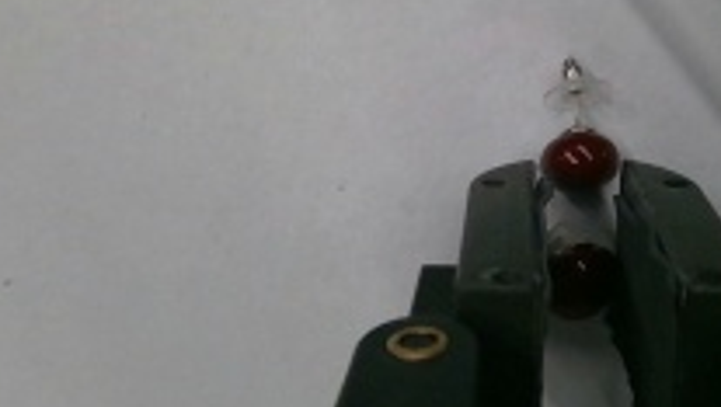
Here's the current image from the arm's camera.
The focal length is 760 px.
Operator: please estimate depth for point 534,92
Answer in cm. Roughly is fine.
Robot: Around 11 cm.
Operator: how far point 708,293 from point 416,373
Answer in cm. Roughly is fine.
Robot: About 3 cm apart.
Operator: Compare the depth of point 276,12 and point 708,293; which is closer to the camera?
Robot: It looks like point 708,293 is nearer.
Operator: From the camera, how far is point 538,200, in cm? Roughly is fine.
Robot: That's 9 cm.
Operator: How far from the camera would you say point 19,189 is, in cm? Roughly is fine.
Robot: Estimated at 13 cm.
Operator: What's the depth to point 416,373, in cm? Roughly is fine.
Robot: It's roughly 7 cm from the lens.
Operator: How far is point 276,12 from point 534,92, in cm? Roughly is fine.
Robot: 5 cm or so.
